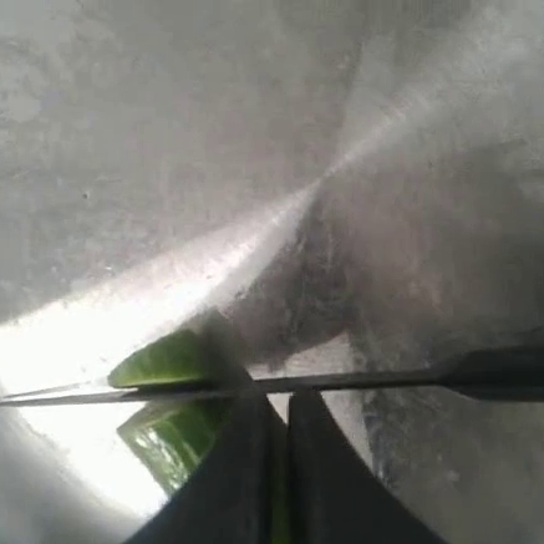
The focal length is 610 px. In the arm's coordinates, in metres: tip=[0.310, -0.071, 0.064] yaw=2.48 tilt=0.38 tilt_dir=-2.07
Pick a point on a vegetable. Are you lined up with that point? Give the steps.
Vegetable: pixel (162, 362)
Going straight down, the gripper lands at: (287, 393)
Offset right in the picture ~ -0.028 m
Offset up in the picture ~ 0.011 m
Picture right, in the arm's axes = (cos(yaw), sin(yaw)) = (cos(2.48), sin(2.48)) = (-0.789, 0.614)
Picture up, in the arm's axes = (-sin(yaw), cos(yaw)) = (-0.614, -0.789)
Move = offset right * picture right + offset up * picture up = -0.028 * (-0.789, 0.614) + 0.011 * (-0.614, -0.789) = (0.015, -0.026) m
Target = tip + move = (0.310, -0.071) + (0.015, -0.026) = (0.325, -0.097) m
Length of the move = sqrt(0.015**2 + (-0.026)**2) = 0.030 m
Lined up (within 0.02 m)? 0.030 >= 0.02, so no
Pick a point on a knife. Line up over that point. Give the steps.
Knife: pixel (372, 379)
Going straight down, the gripper lands at: (287, 393)
Offset right in the picture ~ 0.023 m
Offset up in the picture ~ 0.004 m
Picture right, in the arm's axes = (cos(yaw), sin(yaw)) = (cos(2.48), sin(2.48)) = (-0.789, 0.614)
Picture up, in the arm's axes = (-sin(yaw), cos(yaw)) = (-0.614, -0.789)
Move = offset right * picture right + offset up * picture up = 0.023 * (-0.789, 0.614) + 0.004 * (-0.614, -0.789) = (-0.021, 0.011) m
Target = tip + move = (0.310, -0.071) + (-0.021, 0.011) = (0.289, -0.060) m
Length of the move = sqrt((-0.021)**2 + 0.011**2) = 0.024 m
Lined up to begin with (within 0.02 m)? 0.024 >= 0.02, so no
